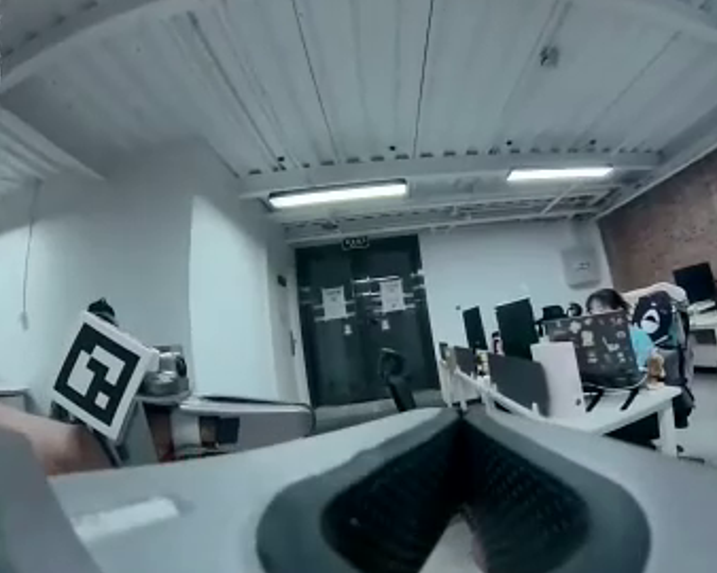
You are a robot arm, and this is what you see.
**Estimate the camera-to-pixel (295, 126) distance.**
About 2.42 metres.

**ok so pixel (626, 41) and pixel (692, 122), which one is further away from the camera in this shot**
Pixel (692, 122) is more distant.

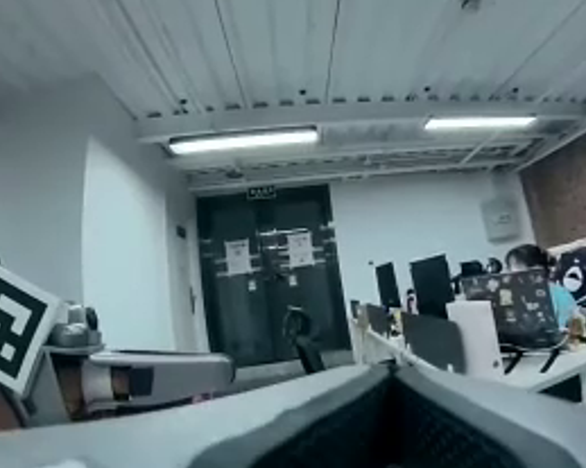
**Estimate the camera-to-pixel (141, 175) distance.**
About 3.11 metres.

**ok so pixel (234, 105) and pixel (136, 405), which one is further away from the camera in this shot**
Pixel (234, 105) is more distant.

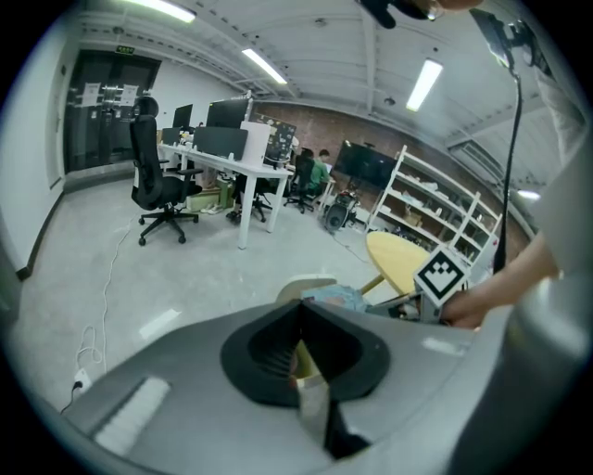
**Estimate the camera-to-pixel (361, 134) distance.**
About 2.86 metres.

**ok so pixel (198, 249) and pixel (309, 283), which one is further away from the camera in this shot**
Pixel (198, 249) is more distant.

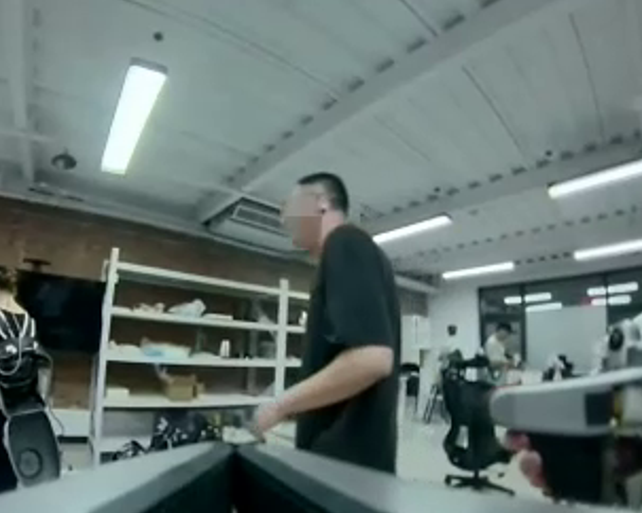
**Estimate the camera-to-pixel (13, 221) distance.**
About 2.26 metres.

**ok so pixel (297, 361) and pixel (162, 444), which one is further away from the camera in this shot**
Pixel (297, 361) is more distant.

